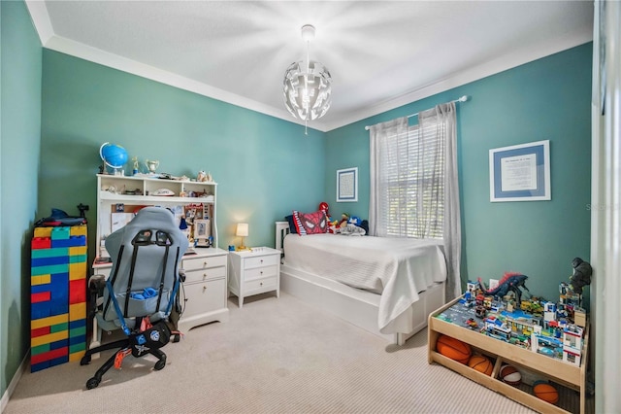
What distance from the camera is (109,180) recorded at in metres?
2.49

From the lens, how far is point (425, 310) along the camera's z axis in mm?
2436

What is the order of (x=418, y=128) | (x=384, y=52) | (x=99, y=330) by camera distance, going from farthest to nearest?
1. (x=418, y=128)
2. (x=384, y=52)
3. (x=99, y=330)

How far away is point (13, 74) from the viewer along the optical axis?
1.59m

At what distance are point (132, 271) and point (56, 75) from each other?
2138mm

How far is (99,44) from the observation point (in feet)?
7.72

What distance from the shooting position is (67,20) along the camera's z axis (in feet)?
6.74

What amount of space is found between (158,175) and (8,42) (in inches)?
51.9

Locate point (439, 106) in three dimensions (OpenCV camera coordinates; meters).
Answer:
(1.56, -1.22, 2.96)

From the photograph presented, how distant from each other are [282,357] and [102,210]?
7.35ft

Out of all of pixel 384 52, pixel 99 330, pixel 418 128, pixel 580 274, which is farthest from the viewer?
pixel 418 128

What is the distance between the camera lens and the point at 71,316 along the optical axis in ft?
6.10

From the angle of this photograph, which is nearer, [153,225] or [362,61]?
[153,225]

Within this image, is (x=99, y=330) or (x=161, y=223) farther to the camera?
(x=99, y=330)

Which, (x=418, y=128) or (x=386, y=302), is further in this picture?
(x=418, y=128)

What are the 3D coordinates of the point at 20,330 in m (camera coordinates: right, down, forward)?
(-2.08, 0.89, 1.75)

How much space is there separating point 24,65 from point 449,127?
3.92m

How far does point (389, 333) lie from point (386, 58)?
2.69m

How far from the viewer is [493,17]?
6.51 ft

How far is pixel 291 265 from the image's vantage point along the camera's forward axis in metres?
3.45

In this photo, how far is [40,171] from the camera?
2.21 m

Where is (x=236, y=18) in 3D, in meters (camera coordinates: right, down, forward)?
(-0.61, -1.55, 2.01)

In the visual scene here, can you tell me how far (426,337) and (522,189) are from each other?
173cm
